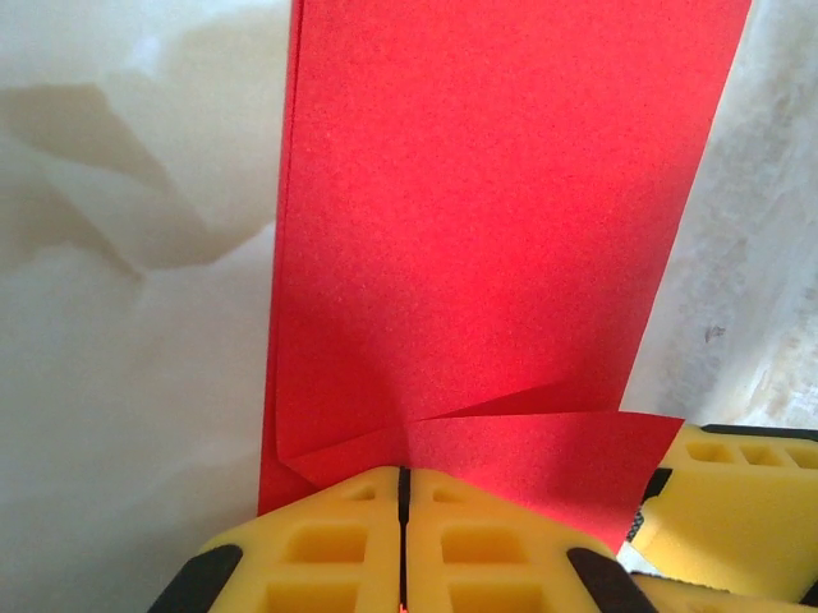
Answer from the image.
How far to the left or right of where the gripper is pointing is the red sheet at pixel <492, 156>? (in centimetres)
1.4 centimetres right.
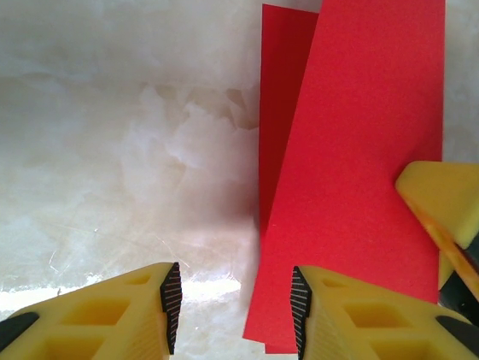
How far to the left or right of where the gripper is pointing is the red paper at pixel <368, 118>? (in centimetres)
6.1 centimetres right.
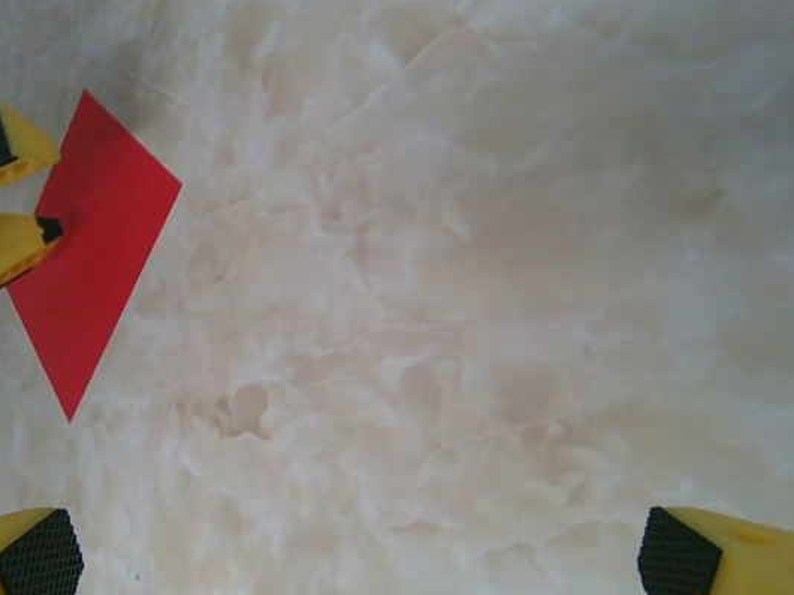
How far to the left or right of where the gripper is pointing is the red paper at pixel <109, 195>? (in centimetres)
17.8 centimetres left.
